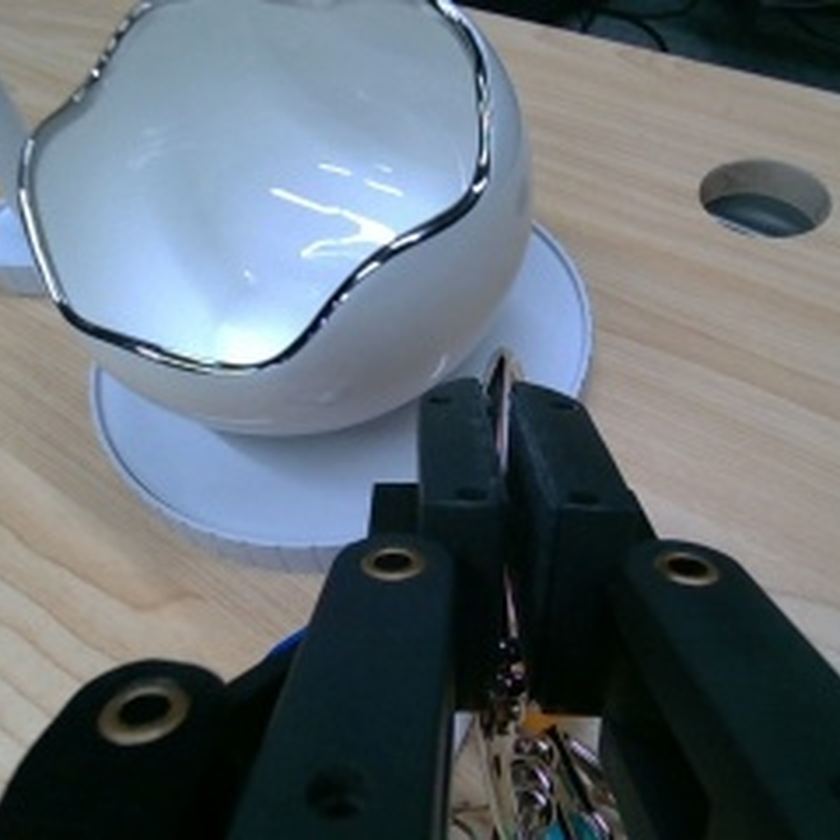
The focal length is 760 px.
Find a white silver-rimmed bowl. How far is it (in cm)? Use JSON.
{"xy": [278, 166], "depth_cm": 24.9}
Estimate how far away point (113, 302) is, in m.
0.216
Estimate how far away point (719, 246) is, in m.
0.285
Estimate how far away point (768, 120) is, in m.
0.330
